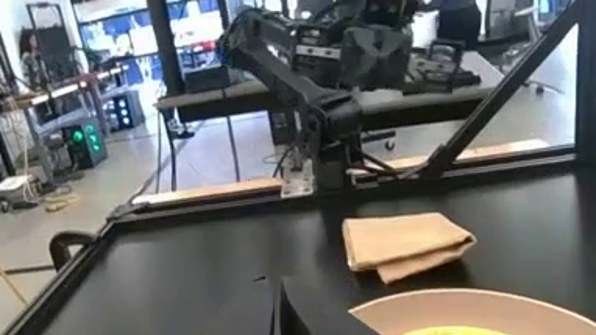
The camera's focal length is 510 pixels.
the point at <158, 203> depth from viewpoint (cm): 87
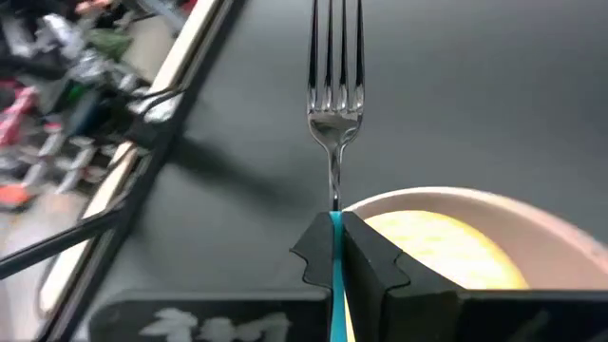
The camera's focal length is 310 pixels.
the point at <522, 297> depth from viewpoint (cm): 3
